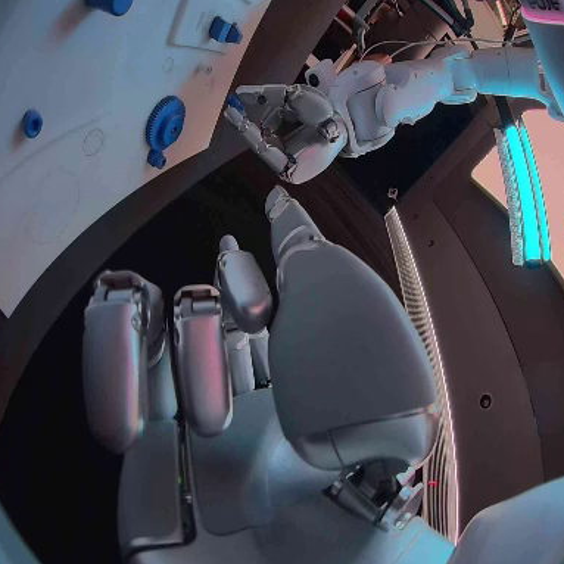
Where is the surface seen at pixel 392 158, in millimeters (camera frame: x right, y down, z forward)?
(1666, -1481, 2467)

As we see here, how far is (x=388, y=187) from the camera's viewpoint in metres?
2.730

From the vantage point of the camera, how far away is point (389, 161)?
2486 mm

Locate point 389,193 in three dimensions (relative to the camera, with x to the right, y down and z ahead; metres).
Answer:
(1.733, -1.128, 2.775)

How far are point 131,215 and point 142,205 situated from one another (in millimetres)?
23

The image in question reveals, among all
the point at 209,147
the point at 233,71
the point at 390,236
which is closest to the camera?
the point at 233,71

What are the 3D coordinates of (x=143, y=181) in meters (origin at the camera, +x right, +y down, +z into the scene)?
(-0.200, -0.113, 0.229)

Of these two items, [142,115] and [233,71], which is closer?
[142,115]

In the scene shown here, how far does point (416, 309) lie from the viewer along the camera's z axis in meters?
1.825

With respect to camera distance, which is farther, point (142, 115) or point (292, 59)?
point (292, 59)

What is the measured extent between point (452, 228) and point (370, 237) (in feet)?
3.369

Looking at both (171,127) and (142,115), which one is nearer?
(142,115)

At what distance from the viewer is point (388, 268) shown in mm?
2082

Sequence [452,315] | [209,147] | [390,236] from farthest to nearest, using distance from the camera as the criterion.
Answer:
[390,236], [452,315], [209,147]

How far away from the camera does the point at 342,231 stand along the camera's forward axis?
160.3 centimetres

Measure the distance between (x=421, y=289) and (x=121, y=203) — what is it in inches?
95.17

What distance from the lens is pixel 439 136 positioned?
2062mm

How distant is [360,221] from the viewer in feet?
6.642

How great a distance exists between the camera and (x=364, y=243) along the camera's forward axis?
1.852 meters

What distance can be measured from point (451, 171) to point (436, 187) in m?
0.306

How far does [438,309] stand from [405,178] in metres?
1.867

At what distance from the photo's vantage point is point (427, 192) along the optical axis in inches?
89.11

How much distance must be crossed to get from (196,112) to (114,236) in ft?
0.646
